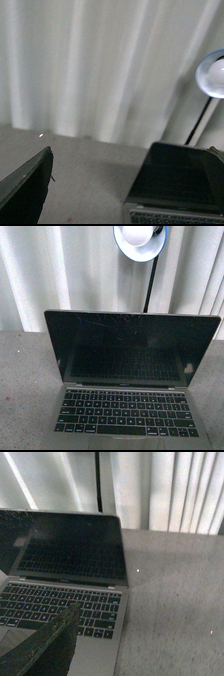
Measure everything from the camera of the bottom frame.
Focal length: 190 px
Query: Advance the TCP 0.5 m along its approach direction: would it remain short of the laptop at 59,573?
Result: no
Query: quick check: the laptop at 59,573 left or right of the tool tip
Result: Should be left.
